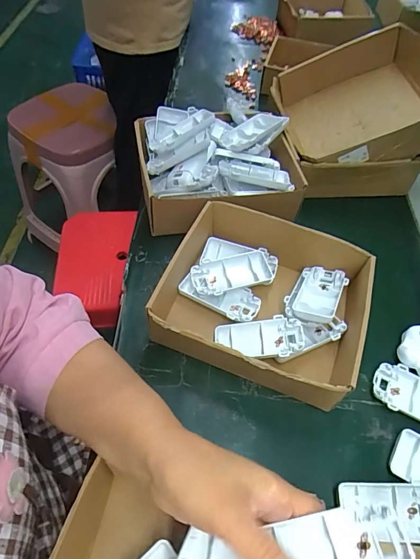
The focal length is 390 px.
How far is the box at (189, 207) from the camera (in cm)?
53.9
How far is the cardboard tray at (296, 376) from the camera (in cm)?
43.8
